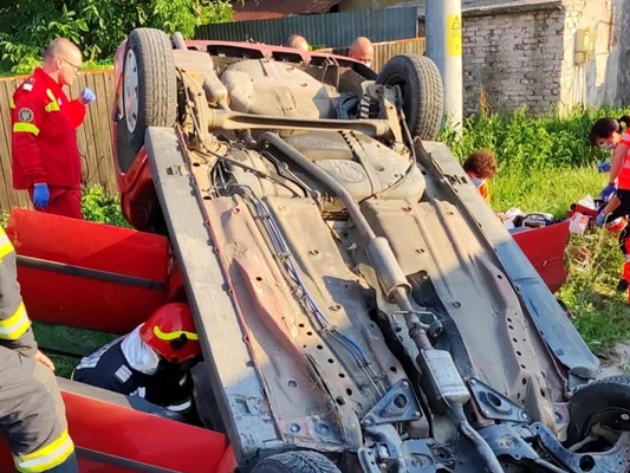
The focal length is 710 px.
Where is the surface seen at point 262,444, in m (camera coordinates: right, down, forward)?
(-0.17, 0.67, 2.27)

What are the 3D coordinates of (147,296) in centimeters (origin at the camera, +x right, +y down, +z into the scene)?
(-81, 29, 338)

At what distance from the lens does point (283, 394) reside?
8.03ft

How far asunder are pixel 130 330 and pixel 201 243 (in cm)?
82

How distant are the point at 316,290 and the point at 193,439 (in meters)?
0.80

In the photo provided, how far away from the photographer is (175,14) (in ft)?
30.7

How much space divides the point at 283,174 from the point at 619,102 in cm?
931

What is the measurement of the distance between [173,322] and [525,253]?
1.97 metres

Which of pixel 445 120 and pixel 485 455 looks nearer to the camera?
pixel 485 455

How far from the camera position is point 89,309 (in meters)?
3.36

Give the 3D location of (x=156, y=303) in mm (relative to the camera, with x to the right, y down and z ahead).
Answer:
(-768, 324, 3408)

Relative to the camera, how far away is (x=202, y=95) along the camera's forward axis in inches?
147

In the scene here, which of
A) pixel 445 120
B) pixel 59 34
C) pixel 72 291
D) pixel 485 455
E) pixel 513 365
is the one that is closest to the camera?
pixel 485 455

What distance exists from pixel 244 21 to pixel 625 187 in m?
8.46

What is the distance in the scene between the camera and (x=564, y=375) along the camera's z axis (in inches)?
115

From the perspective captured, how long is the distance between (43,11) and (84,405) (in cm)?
776

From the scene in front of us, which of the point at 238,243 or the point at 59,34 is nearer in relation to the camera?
the point at 238,243

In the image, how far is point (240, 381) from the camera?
2454 millimetres

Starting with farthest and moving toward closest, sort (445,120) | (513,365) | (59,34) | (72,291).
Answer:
1. (59,34)
2. (445,120)
3. (72,291)
4. (513,365)

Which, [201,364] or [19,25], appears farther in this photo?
[19,25]

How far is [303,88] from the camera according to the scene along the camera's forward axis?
430 centimetres

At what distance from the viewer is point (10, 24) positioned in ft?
30.3

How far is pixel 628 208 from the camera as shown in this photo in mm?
4939
